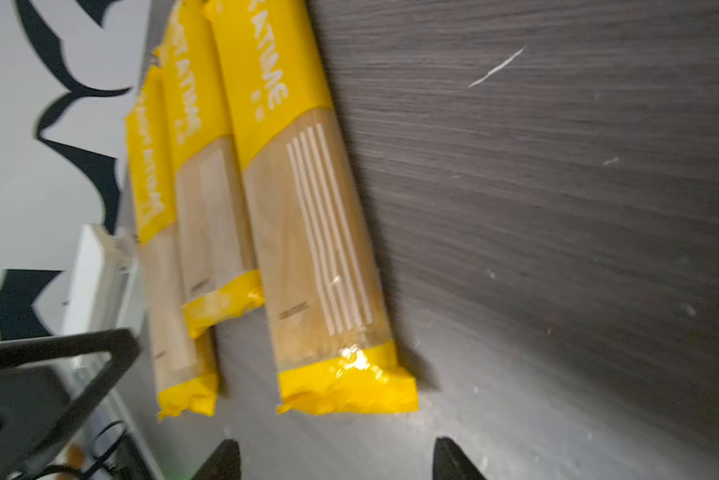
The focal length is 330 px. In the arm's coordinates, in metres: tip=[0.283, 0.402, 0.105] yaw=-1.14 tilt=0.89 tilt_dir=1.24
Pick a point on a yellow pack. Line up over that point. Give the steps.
Yellow pack: at (339, 369)
Where the gripper would land: (448, 392)
Error right in the image: about -0.048 m
Error up in the image: about 0.009 m
Image right, in the arm's axes = (cos(yaw), sin(yaw)) = (cos(-1.14), sin(-1.14)) = (0.418, -0.909)
Image up, in the arm's axes = (-sin(yaw), cos(yaw)) = (0.909, 0.418)
Move = error right * image right + error up * image up = -0.048 * (0.418, -0.909) + 0.009 * (0.909, 0.418) = (-0.012, 0.047) m
Target = tip + move = (0.283, 0.402) + (-0.012, 0.047) = (0.271, 0.449) m
Distance to move = sqrt((-0.012)^2 + 0.047^2) = 0.049 m
Lined up before the move (within 0.02 m)? 0.049 >= 0.02, so no
